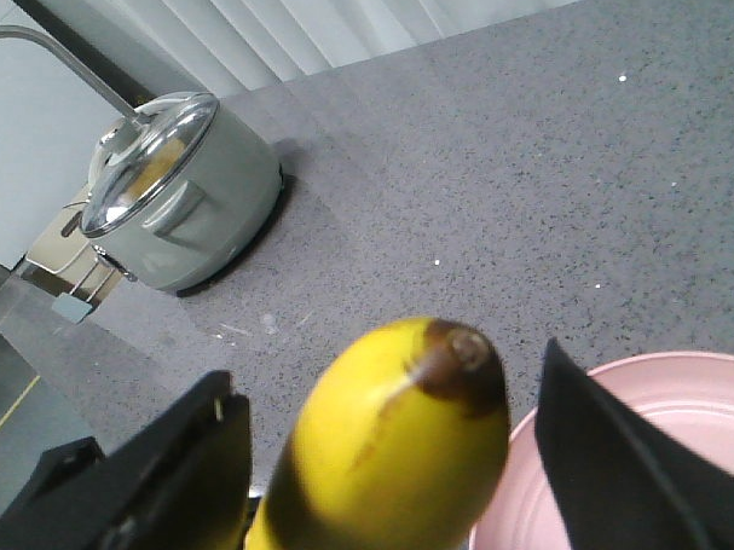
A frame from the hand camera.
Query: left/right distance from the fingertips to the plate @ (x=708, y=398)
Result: 16.3cm right, roughly.
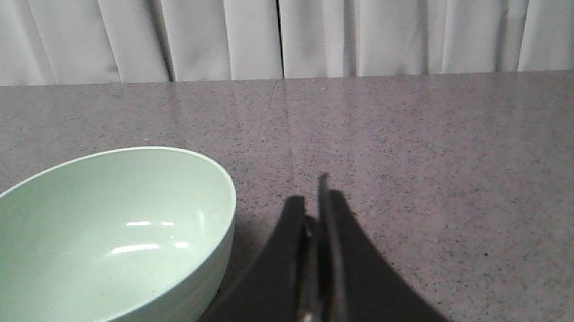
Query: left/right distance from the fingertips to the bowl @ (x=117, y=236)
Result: 17.7cm left, roughly.
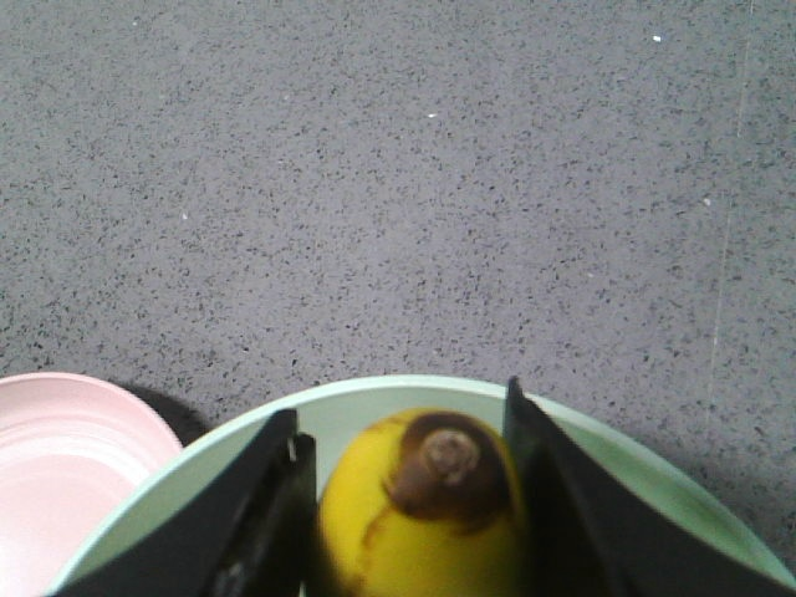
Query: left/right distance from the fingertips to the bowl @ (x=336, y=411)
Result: 2.0cm left, roughly.
